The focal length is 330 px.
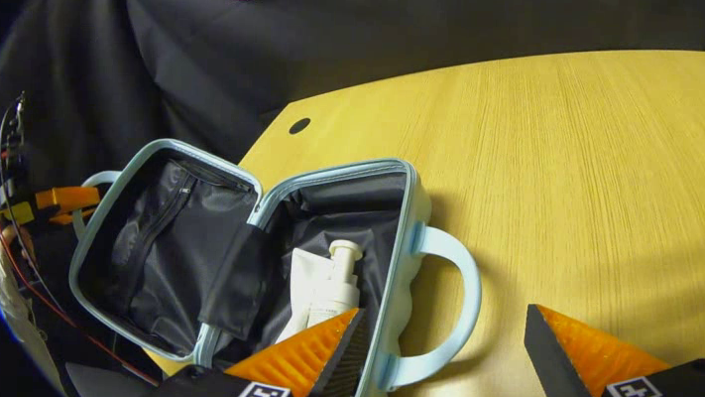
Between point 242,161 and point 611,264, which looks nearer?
point 611,264

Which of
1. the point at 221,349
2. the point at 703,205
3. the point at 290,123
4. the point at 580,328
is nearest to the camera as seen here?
the point at 580,328

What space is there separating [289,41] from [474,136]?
20.20 inches

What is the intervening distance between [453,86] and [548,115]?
207 millimetres

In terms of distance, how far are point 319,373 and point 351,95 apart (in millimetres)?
678

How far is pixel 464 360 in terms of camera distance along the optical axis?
236 mm

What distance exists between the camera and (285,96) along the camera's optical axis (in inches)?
31.71

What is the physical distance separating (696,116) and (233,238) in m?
0.658

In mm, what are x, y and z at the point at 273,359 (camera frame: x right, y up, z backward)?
(-35, -68, -105)

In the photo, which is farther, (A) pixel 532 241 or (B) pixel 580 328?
(A) pixel 532 241

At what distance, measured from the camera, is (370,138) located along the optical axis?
0.533m

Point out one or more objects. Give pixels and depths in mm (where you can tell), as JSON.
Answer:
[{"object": "pale-blue hard-shell suitcase lid", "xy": [159, 257]}, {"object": "white pump bottle", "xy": [336, 296], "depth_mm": 307}, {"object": "pale yellow wooden worktop", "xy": [624, 218], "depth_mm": 225}]

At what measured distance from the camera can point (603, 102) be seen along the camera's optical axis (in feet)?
1.061

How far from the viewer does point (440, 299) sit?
0.288 metres

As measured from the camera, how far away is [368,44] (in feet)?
1.960

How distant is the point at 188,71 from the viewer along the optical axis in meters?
0.820

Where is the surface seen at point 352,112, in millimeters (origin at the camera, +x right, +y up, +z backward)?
(-6, 196, -630)

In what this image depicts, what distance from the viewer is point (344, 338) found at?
0.124 meters
